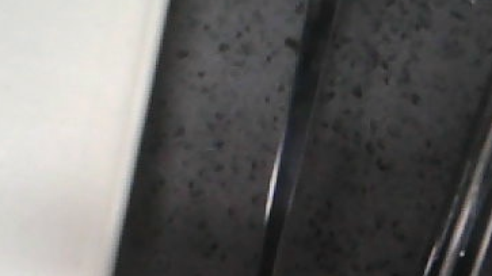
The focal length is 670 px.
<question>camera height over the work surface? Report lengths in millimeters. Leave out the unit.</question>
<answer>161</answer>
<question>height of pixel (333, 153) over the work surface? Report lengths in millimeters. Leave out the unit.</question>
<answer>0</answer>
